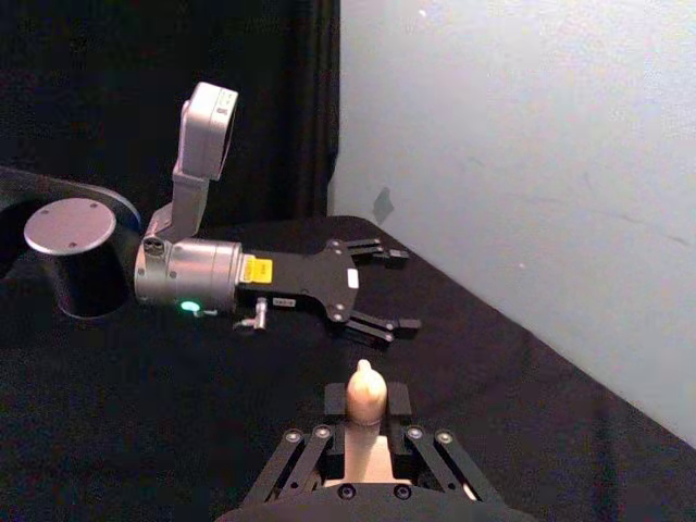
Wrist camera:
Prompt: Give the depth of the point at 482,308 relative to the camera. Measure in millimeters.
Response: Close to 585 mm.

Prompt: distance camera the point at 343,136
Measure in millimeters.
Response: Depth: 920 mm.

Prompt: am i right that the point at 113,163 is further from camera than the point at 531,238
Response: yes

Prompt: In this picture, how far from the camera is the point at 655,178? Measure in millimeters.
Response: Estimated at 395 mm.

